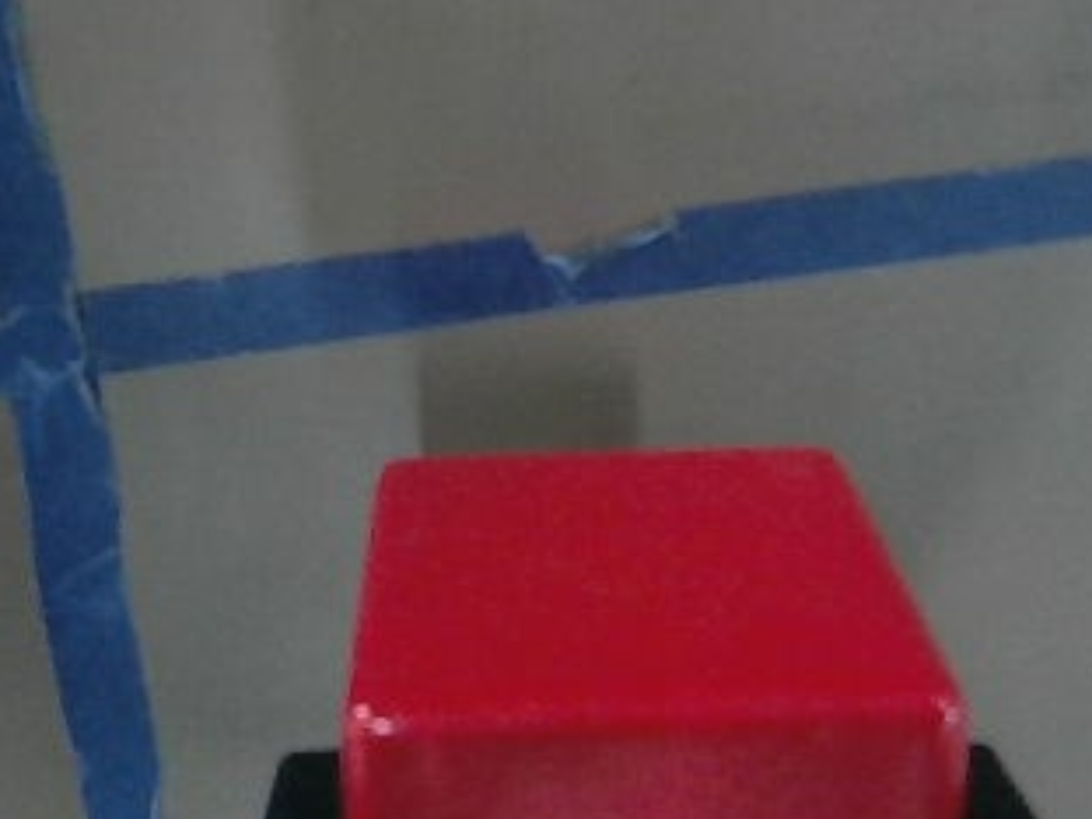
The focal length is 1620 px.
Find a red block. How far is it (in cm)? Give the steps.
Position in the image: (656, 729)
Edges: (344, 770), (964, 770)
Size in the image = 964 - 344 = 620 px
Physical size ≈ 4.9 cm
Distance = focal length * physical size / size in the image = 1620 * 4.9 / 620 = 12.8 cm
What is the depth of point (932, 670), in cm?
13.2
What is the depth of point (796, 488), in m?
0.165
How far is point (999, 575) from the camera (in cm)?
20.0
